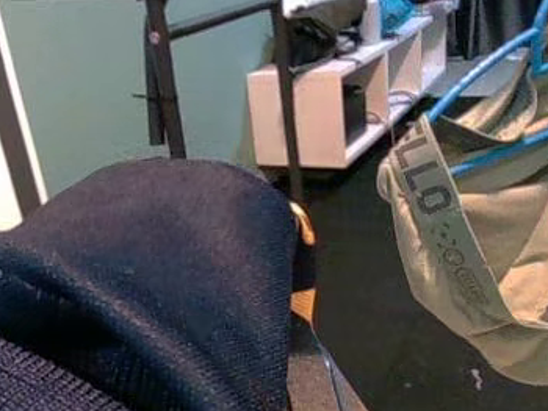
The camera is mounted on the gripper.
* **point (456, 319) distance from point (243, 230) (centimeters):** 42.1
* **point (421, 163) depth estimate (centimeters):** 44.1
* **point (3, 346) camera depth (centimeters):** 6.5
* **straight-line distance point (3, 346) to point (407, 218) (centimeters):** 41.2
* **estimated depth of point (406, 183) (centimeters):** 44.7
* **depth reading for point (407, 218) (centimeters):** 45.9
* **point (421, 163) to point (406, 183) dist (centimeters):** 1.7
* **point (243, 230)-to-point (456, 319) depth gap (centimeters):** 39.0
